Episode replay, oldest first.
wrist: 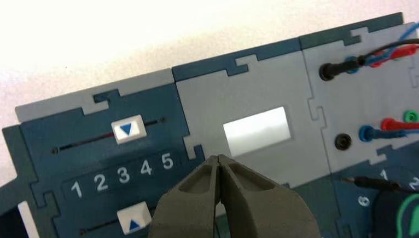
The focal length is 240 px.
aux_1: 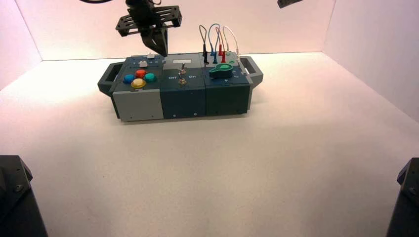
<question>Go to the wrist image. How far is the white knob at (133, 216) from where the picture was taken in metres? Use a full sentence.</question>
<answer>The range from the camera to the white knob at (133, 216) is 0.143 meters.</answer>
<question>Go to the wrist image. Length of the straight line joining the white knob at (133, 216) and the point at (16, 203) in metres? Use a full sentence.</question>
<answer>Between the white knob at (133, 216) and the point at (16, 203), the distance is 0.074 meters.</answer>
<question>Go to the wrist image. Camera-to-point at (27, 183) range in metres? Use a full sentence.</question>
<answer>The camera is separated from the point at (27, 183) by 0.142 meters.</answer>
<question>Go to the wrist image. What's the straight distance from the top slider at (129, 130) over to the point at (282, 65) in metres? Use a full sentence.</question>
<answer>The top slider at (129, 130) and the point at (282, 65) sit about 0.118 meters from each other.</answer>
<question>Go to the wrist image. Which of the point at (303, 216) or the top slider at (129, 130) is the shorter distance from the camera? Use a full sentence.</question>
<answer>In the comparison between the point at (303, 216) and the top slider at (129, 130), the closer to the camera is the point at (303, 216).</answer>
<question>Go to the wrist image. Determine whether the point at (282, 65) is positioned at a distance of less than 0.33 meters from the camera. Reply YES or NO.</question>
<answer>YES</answer>
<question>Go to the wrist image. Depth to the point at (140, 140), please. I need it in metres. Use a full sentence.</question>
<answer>By my estimate, the point at (140, 140) is 0.156 meters from the camera.</answer>
